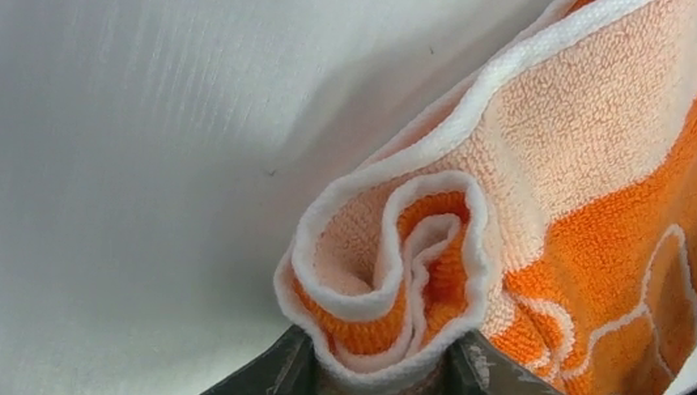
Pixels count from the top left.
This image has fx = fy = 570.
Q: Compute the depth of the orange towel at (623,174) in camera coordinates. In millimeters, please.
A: 154 mm
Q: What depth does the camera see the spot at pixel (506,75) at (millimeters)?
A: 133 mm
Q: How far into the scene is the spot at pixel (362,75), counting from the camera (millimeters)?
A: 127 mm
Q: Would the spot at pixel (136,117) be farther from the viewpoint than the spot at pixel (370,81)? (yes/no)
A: no
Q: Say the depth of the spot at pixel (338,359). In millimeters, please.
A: 120 mm
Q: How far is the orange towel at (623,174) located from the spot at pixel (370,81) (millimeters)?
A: 79 mm
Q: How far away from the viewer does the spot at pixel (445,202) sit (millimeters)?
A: 129 mm
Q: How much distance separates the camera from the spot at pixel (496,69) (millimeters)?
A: 133 mm
